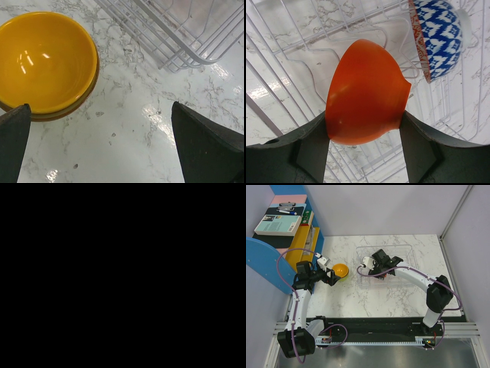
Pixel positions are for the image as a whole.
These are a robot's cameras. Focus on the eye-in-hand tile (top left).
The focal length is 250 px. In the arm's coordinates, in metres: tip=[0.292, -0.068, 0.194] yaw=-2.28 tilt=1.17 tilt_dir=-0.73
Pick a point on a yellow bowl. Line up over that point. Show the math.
Yellow bowl: pixel (40, 62)
Where the gripper would land: (95, 133)
Offset right in the picture ≈ -0.063 m
Offset up in the picture ≈ 0.073 m
Picture right, in the arm's axes = (cos(yaw), sin(yaw)) = (cos(-2.28), sin(-2.28)) = (-0.651, -0.759)
Picture up, in the arm's axes = (-sin(yaw), cos(yaw)) = (0.759, -0.651)
Move = offset right × picture right + offset up × picture up = -0.063 × (-0.651, -0.759) + 0.073 × (0.759, -0.651) = (0.096, 0.000) m
New position = tip + move = (0.292, -0.068) + (0.096, 0.000) = (0.388, -0.068) m
Distance to move = √(0.096² + 0.000²) = 0.096 m
Lined up before moving (within 0.02 m)? 0.096 ≥ 0.02, so no
